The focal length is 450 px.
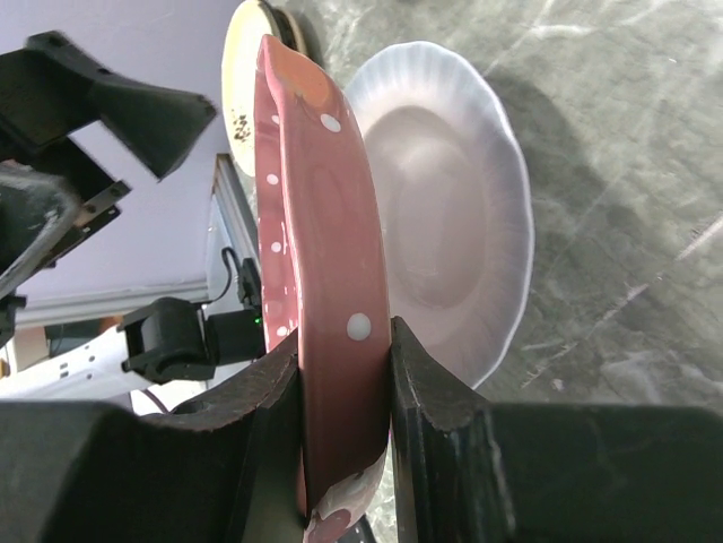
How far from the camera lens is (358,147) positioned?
0.387 feet

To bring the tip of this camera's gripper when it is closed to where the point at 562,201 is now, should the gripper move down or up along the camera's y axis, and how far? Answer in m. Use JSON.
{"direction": "up", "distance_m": 0.047}

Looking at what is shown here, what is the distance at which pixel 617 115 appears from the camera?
6.45 inches

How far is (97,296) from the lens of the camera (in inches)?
30.40

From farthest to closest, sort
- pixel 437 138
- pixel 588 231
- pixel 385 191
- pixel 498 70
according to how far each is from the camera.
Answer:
pixel 385 191, pixel 437 138, pixel 498 70, pixel 588 231

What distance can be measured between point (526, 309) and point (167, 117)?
8.57 inches

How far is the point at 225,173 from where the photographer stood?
2.183 feet

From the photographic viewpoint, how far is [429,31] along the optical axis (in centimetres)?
24.7

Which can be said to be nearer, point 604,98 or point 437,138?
point 604,98

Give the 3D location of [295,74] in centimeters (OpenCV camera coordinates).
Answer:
(-2.1, -5.5, 12.6)

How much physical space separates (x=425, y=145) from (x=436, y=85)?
50 millimetres

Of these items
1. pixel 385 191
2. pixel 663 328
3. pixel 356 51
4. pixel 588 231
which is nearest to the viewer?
pixel 663 328

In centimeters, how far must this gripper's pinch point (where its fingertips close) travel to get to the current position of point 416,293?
12.8

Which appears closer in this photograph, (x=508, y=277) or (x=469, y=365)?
(x=508, y=277)

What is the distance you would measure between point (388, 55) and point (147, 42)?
1.423ft

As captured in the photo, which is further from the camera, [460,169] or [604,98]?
[460,169]

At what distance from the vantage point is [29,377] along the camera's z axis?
45.0cm

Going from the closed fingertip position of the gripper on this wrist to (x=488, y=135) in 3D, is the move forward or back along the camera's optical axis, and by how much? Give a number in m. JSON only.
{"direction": "forward", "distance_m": 0.023}

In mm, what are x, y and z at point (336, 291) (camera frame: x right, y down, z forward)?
(-8, 5, 101)

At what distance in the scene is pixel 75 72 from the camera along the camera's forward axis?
0.244 meters

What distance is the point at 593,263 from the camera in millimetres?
178

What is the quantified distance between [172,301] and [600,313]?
0.434m

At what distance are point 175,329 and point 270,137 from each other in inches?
12.31

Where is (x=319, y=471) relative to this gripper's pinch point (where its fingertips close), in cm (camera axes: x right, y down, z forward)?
(-0.6, 2.6, -5.2)

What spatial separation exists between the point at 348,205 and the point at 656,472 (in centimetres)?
8.7

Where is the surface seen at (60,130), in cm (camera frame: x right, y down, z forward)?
(-17.8, -7.9, 25.1)

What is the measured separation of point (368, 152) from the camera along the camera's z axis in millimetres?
270
